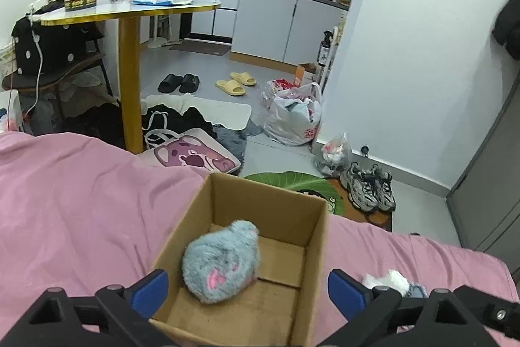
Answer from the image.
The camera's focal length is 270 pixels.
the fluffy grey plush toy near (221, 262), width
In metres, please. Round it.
approx. 0.09 metres
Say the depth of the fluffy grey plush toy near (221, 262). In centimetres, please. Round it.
approx. 29 centimetres
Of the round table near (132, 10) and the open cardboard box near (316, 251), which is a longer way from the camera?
the round table
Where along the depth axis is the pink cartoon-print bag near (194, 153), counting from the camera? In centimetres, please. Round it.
approx. 105 centimetres
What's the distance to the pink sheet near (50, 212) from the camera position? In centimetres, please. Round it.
approx. 35 centimetres
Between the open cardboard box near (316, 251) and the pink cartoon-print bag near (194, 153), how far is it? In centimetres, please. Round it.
approx. 85 centimetres
